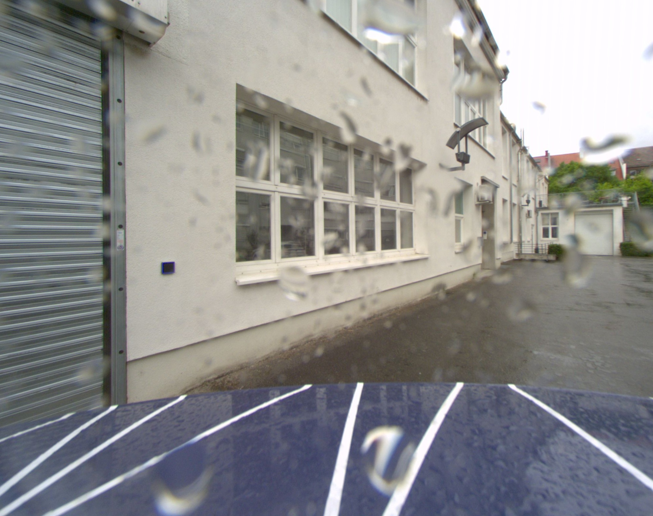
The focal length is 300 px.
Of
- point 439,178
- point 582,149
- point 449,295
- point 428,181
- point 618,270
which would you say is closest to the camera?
point 428,181

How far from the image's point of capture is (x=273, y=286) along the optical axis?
12.9 ft

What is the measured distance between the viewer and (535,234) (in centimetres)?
2366

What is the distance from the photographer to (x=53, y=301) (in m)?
2.32

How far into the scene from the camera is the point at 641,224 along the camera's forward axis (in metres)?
25.4

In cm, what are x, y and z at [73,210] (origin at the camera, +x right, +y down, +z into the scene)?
(-179, -35, 234)

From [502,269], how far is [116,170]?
1409 cm

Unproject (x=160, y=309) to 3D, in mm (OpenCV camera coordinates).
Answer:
(-1412, 435, 2813)

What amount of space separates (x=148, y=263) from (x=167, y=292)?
1.03 ft

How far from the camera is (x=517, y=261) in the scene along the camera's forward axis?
15582 millimetres

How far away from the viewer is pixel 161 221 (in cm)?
277

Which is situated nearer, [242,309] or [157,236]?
[157,236]

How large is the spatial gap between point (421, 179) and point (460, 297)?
317 centimetres

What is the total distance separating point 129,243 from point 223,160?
111 centimetres

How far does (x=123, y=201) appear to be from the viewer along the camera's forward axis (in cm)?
256

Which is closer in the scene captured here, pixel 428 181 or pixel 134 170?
pixel 134 170

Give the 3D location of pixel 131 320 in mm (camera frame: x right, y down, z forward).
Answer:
(-1555, 494, 2662)

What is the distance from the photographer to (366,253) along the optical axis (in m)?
9.04

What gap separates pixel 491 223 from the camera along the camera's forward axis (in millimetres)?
11464

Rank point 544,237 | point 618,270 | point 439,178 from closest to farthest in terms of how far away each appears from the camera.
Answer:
point 439,178, point 618,270, point 544,237

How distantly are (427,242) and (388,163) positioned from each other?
2072 mm

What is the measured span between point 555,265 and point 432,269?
12035 millimetres

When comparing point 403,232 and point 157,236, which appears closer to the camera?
point 157,236
